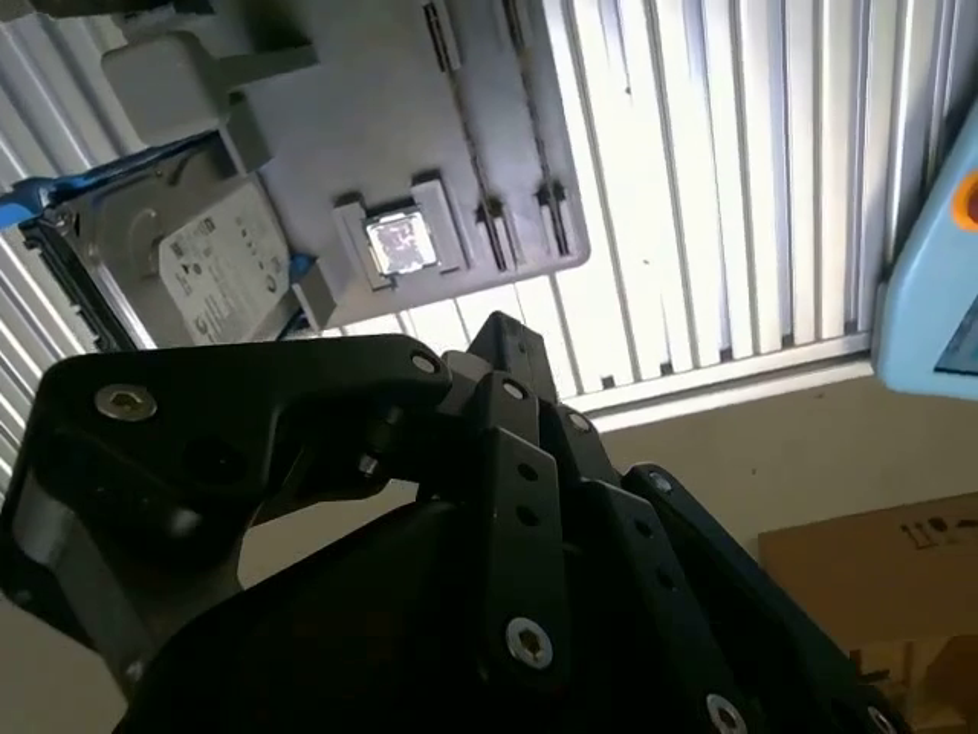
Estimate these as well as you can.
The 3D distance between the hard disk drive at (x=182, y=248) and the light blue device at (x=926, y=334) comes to 41 centimetres.
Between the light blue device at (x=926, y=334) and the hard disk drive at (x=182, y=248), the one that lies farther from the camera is the light blue device.
